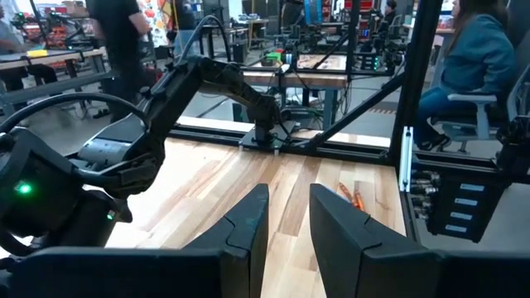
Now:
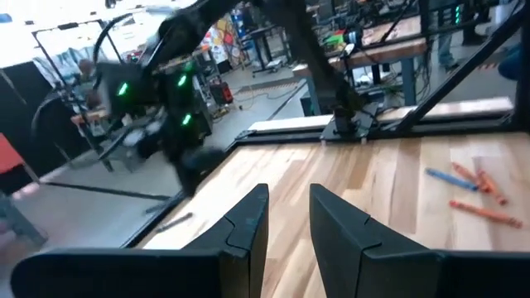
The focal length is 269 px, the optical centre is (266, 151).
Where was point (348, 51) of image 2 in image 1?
[283, 70]
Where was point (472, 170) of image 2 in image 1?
[351, 191]
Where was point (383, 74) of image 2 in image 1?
[311, 98]
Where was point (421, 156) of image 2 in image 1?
[318, 174]
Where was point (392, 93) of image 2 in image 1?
[316, 117]
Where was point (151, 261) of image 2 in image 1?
on the gripper
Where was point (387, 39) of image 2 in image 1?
[318, 68]
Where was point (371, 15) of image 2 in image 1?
[310, 43]
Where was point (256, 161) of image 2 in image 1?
[175, 153]
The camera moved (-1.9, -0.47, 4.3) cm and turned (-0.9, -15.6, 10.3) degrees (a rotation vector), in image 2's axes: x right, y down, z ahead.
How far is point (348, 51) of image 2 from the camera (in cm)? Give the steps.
Same point in image 1: (283, 70)
Lens distortion: small
With the camera's turn undone = (283, 70) rotated by (0.9, 15.6, -10.3) degrees = (343, 53)
Disparity in x = 343 - 348 = -5 px, too small to triangulate
Depth: about 164.8 cm
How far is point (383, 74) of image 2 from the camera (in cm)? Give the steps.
Same point in image 1: (311, 98)
Lens distortion: small
With the camera's turn undone = (311, 98) rotated by (0.9, 15.6, -10.3) degrees = (380, 74)
Disparity in x = 380 - 383 = -3 px, too small to triangulate
Depth: about 281.2 cm
